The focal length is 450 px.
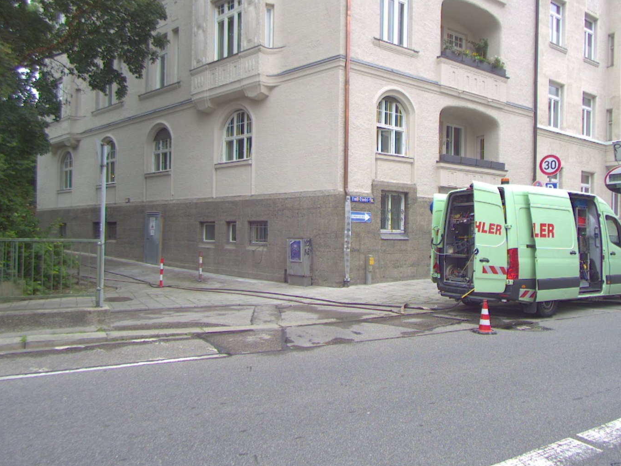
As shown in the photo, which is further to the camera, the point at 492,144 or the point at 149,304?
the point at 492,144

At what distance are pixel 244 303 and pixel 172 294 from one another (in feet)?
8.05

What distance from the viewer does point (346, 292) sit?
39.6ft

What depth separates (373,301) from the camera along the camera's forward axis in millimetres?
10380

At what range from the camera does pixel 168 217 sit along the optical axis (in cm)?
1884

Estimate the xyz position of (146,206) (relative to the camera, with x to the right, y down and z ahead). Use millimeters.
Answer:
(-7296, -1132, 19940)

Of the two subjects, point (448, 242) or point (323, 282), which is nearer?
point (448, 242)

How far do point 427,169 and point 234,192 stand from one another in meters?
6.91

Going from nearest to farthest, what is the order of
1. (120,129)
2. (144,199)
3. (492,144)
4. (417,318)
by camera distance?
1. (417,318)
2. (492,144)
3. (144,199)
4. (120,129)

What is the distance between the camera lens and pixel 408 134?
15.3 metres

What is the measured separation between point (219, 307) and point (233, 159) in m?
7.84

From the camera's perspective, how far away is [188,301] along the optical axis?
10457 mm

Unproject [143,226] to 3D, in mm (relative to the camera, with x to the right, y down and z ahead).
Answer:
(-7453, -290, 19942)

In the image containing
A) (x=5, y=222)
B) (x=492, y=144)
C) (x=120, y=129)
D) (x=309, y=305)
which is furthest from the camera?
(x=120, y=129)

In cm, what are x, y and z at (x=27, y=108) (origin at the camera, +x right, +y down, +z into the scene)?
(-852, -361, 1340)

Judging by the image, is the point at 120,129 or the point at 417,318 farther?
the point at 120,129

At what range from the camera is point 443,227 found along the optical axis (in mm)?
10169

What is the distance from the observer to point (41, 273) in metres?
13.0

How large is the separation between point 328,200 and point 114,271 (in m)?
8.48

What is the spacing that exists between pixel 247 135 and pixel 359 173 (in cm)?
483

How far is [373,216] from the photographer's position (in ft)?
46.9

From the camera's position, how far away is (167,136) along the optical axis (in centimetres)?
1971

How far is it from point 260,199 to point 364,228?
3.77m
